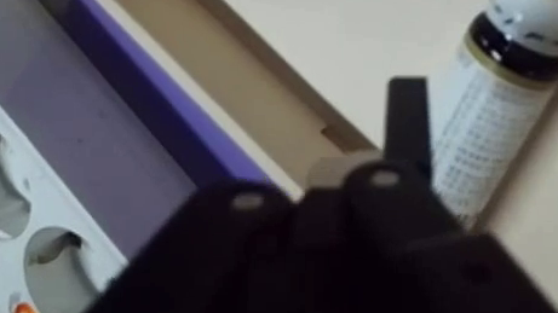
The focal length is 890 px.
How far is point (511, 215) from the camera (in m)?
0.23
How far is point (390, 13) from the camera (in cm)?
22.6
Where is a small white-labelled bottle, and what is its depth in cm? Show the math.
Position in the image: (523, 33)
Edge pixels: (451, 66), (540, 115)
Span in the image = sqrt((540 - 451)^2 + (115 - 66)^2) = 102 px
Real span ≈ 2.3 cm
Depth = focal length * real span / span in the image = 890 * 2.3 / 102 = 20.1 cm
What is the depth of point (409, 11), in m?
0.22
